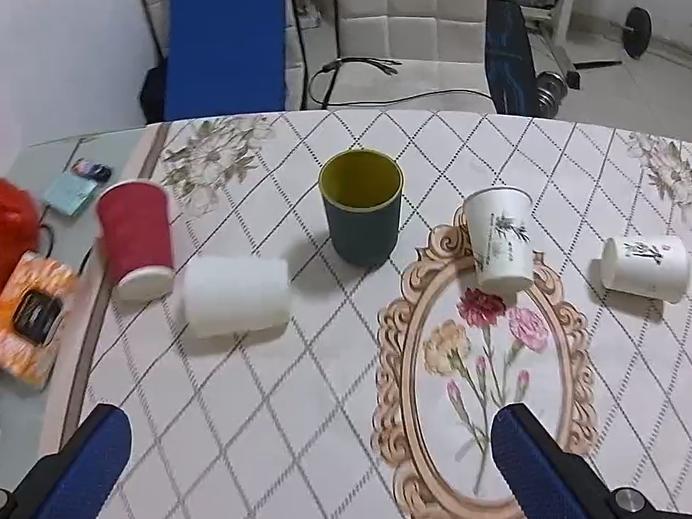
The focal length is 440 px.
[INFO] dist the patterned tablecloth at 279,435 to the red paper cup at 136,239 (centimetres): 23.5
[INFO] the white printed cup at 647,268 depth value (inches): 13.2
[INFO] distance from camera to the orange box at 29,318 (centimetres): 40.5
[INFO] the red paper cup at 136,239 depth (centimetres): 41.5
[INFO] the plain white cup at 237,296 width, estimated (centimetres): 9.4
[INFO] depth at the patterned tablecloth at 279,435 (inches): 14.7
